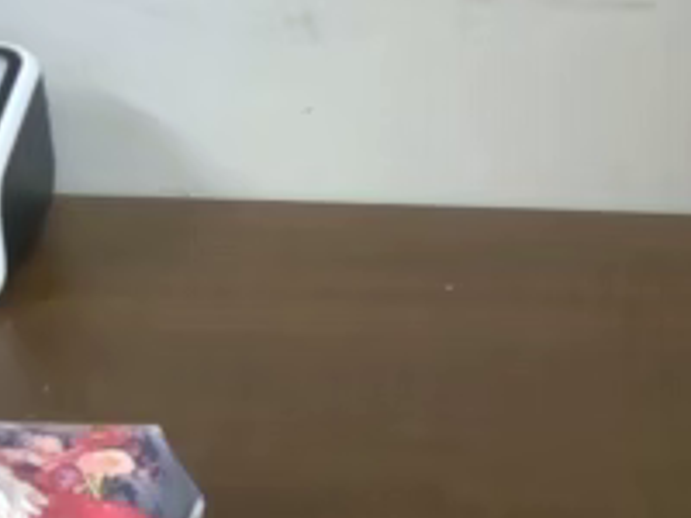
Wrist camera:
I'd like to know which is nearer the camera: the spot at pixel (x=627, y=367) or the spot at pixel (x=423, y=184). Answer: the spot at pixel (x=627, y=367)
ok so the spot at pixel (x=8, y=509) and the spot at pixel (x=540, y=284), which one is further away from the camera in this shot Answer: the spot at pixel (x=540, y=284)
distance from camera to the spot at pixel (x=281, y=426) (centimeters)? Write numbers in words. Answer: forty-four centimetres
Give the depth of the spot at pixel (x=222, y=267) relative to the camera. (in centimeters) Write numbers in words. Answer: fifty-seven centimetres
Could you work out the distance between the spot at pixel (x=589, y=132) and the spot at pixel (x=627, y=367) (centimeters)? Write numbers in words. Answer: eighteen centimetres
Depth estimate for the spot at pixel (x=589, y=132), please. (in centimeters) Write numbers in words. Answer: sixty-one centimetres
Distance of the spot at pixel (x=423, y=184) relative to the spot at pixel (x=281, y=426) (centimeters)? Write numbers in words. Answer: twenty-three centimetres
